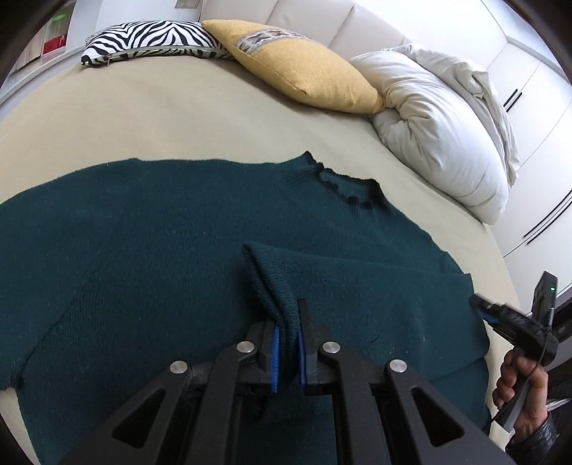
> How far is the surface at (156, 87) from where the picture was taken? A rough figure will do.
Approximately 19cm.
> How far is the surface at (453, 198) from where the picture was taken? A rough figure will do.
Approximately 46cm.
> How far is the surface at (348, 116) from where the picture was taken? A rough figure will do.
Approximately 42cm.
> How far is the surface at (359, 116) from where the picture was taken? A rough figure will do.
Approximately 48cm.
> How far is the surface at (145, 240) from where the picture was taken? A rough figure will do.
Approximately 10cm.
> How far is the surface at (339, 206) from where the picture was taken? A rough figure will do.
Approximately 20cm.
